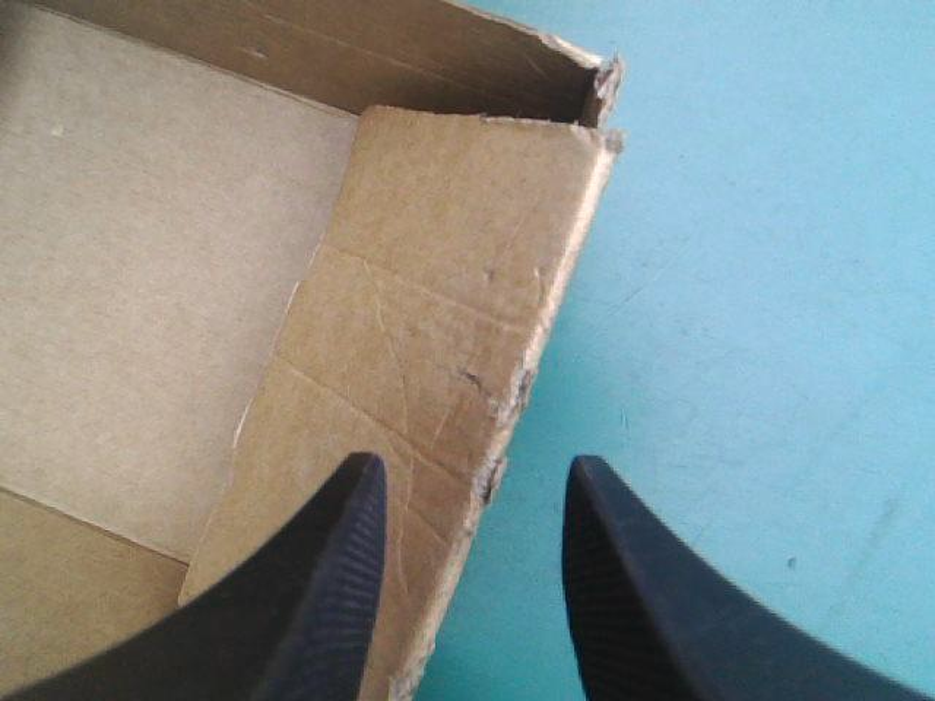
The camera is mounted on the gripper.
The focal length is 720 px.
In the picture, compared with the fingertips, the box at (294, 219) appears higher.
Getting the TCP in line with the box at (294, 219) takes 6.4 centimetres to the left and 1.4 centimetres up.
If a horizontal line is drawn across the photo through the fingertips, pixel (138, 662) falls below it.
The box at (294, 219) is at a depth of 26.0 centimetres.
